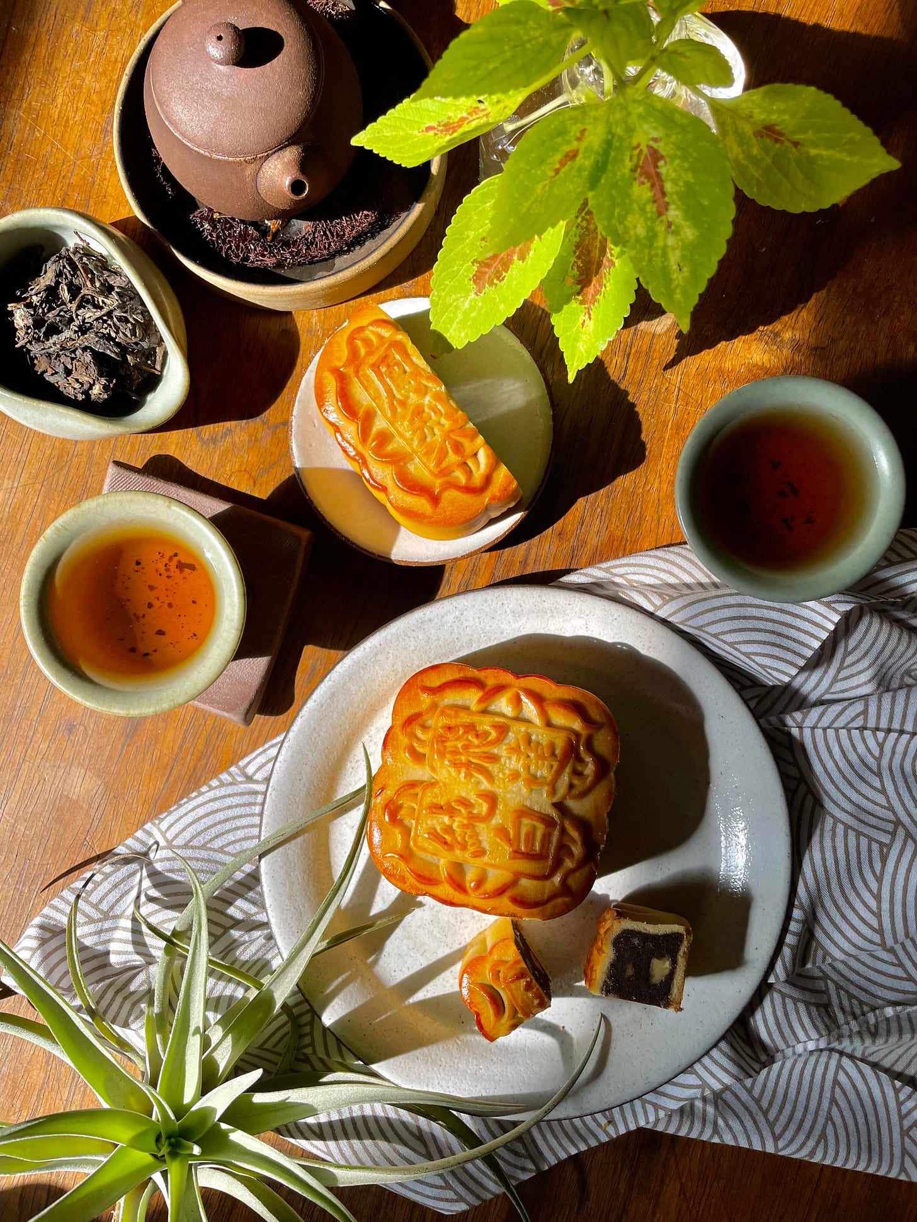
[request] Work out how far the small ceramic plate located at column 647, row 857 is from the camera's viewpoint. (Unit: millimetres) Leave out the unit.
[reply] 449
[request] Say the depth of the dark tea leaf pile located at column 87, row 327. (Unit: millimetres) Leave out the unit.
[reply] 429
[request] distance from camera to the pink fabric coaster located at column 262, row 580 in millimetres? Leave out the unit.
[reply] 447
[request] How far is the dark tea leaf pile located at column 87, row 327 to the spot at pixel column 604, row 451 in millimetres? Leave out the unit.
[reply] 180
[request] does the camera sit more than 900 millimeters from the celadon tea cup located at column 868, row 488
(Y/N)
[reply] N
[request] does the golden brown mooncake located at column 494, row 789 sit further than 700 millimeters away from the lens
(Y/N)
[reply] N
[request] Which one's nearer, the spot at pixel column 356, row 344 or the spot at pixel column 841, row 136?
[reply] spot at pixel column 841, row 136
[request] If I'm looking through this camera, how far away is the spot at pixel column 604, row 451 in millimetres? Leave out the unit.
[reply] 459
